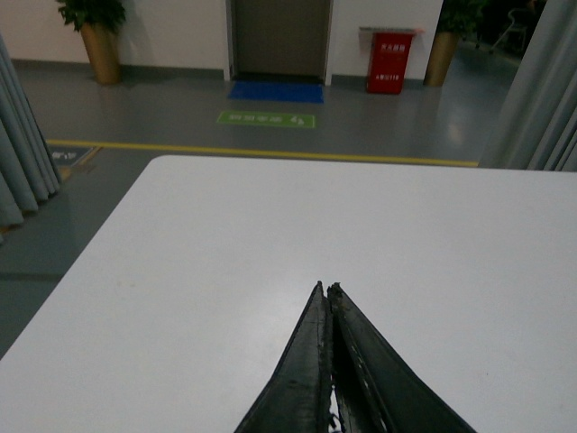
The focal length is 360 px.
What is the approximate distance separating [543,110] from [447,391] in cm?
111.3

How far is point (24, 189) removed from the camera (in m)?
1.465

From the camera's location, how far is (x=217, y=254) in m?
0.432

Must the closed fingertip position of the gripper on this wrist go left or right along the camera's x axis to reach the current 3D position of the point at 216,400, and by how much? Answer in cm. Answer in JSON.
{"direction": "left", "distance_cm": 6.5}

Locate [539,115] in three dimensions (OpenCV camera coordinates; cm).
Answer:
(76.9, -32.4, 109.1)

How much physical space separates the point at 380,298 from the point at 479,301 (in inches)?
4.16

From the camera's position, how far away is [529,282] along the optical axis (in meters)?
0.407

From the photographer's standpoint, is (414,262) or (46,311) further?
(414,262)

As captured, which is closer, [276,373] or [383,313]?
[276,373]

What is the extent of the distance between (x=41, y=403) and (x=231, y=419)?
0.486ft

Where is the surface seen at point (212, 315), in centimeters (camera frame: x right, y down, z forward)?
(-7.4, 9.1, 35.2)

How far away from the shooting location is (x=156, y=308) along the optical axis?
0.358 meters

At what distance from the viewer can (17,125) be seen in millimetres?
1363

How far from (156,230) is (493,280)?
0.415m

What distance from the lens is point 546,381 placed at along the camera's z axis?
302mm

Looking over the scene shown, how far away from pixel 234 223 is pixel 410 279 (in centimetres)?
23.5

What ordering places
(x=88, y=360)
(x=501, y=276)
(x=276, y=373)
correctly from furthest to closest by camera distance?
(x=501, y=276) → (x=88, y=360) → (x=276, y=373)

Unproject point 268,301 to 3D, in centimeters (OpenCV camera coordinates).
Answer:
(-2.1, 8.2, 36.9)

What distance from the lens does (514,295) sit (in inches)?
15.30

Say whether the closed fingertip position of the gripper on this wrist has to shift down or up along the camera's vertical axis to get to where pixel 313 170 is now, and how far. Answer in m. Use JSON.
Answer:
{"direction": "up", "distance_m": 0.109}

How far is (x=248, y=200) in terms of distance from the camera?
0.537 m

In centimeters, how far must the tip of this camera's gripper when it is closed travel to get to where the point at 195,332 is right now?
26.4

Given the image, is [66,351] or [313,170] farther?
[313,170]

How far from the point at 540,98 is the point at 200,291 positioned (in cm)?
116.7

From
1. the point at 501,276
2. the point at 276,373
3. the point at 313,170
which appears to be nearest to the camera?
the point at 276,373

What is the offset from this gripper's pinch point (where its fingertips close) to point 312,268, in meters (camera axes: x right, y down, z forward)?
(0.019, 0.032, 0.314)

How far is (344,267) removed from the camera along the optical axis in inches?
16.50
